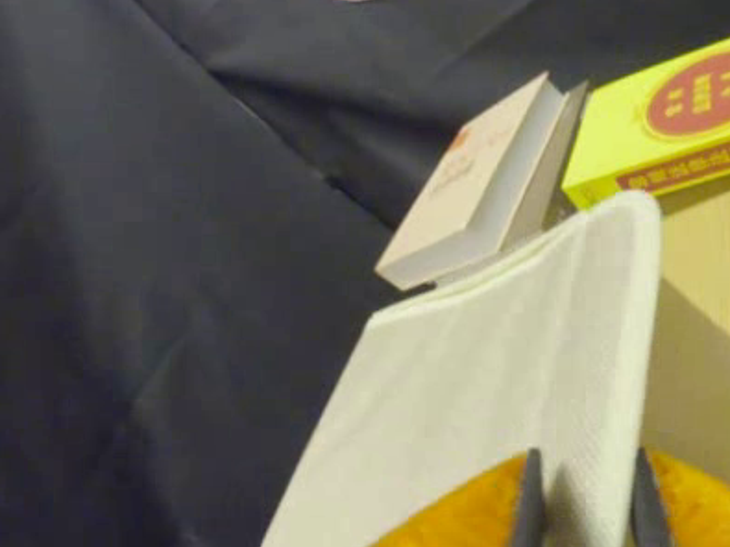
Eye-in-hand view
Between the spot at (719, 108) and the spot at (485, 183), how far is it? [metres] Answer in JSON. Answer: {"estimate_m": 0.232}
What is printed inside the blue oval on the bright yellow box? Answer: The oval is red, with yellowish characters.
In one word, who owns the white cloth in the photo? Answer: Unknown
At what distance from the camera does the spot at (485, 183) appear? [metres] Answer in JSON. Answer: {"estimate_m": 0.552}
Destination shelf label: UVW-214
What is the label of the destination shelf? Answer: The destination shelf is labelled UVW-214.
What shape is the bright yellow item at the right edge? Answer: A rectangular box
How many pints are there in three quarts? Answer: Six pints
